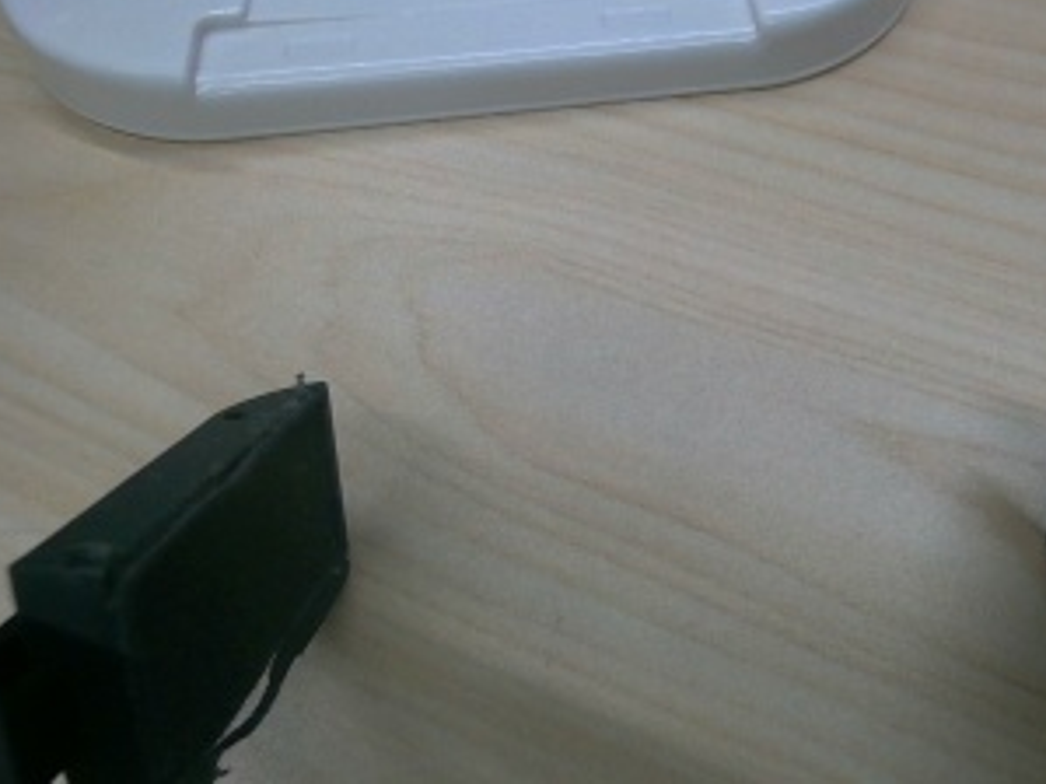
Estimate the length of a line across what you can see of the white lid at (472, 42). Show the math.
True size: about 14.1 cm
Endpoints: (29, 42), (869, 42)
Size in pixels = 869 - 29 = 840 px
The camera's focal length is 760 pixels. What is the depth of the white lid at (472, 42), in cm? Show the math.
Distance = focal length * true size / size in pixels = 760 * 14.1 / 840 = 12.8 cm
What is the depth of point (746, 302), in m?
0.11
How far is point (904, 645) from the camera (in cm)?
9.2
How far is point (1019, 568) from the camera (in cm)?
9.6
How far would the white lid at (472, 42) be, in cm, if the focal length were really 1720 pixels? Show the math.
Distance = focal length * true size / size in pixels = 1720 * 14.1 / 840 = 28.9 cm
